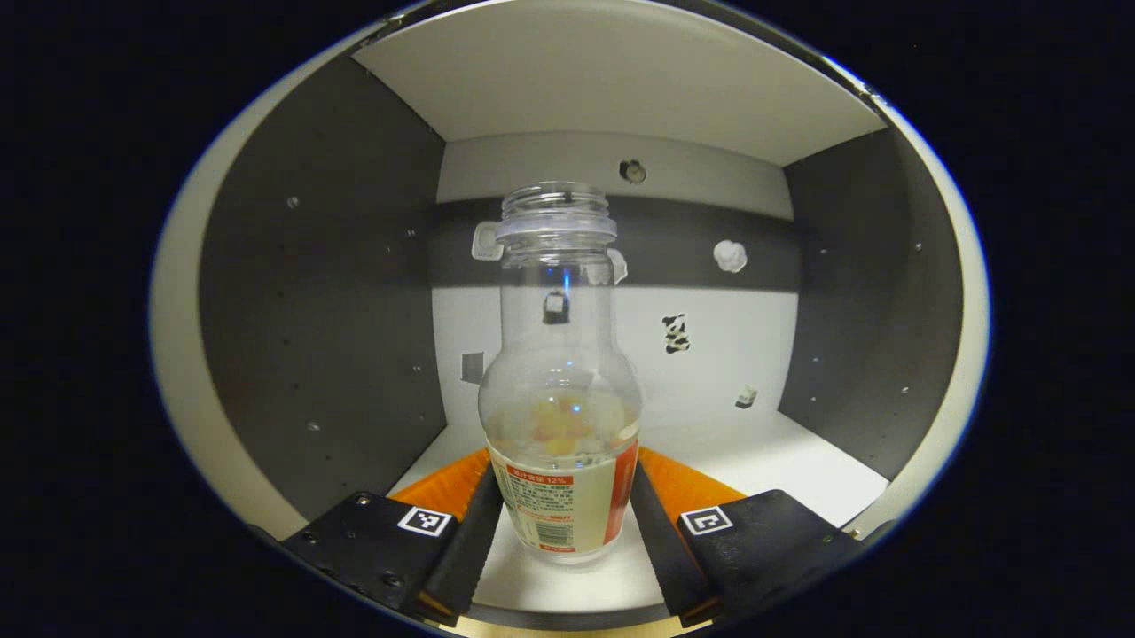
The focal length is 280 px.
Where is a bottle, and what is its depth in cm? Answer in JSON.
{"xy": [557, 397], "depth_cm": 8.8}
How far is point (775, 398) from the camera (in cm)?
32.3
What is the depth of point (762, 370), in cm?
31.6
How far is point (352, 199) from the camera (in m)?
0.15
